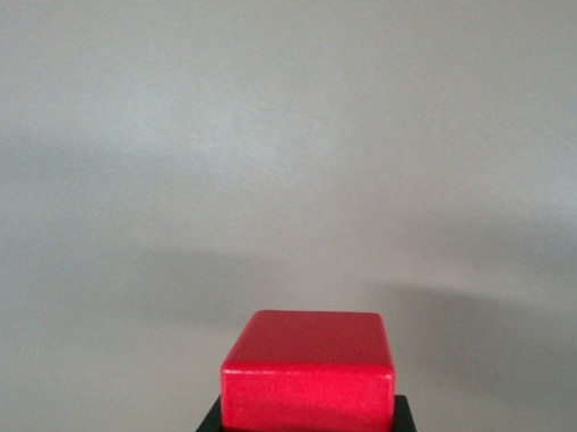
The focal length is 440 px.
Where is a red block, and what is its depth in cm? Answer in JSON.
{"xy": [307, 377], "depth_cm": 12.4}
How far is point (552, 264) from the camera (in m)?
0.282
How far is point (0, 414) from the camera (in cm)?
35.8
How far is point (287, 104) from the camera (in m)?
0.284
